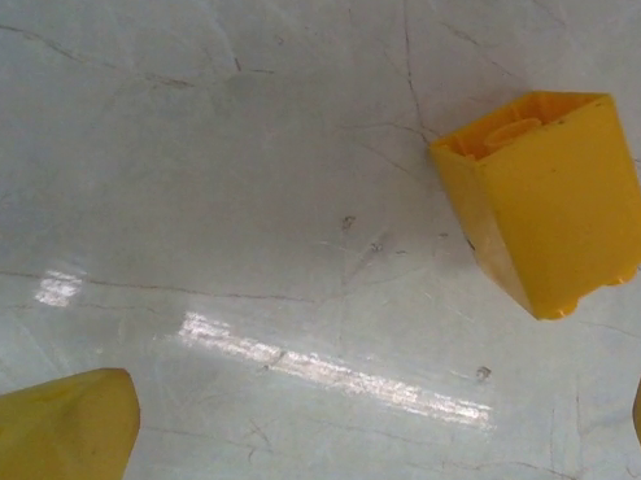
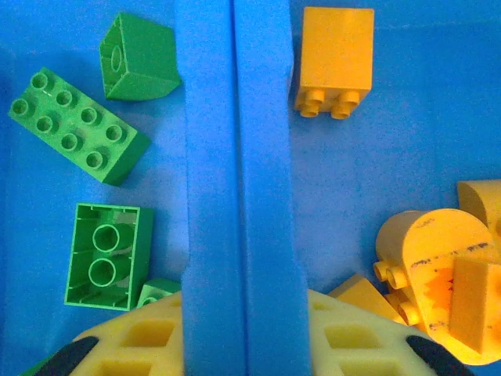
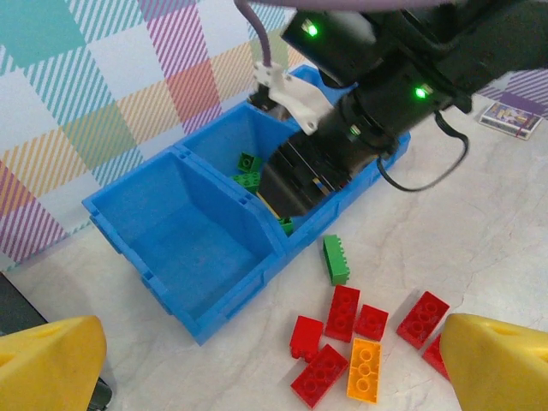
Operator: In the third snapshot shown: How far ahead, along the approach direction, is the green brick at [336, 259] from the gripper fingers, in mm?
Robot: Around 307 mm
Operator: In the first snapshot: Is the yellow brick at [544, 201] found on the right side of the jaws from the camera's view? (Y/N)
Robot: Y
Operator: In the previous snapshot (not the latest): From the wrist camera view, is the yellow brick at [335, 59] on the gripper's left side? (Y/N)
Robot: N
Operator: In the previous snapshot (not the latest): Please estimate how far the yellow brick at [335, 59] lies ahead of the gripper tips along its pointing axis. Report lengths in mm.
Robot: Around 78 mm
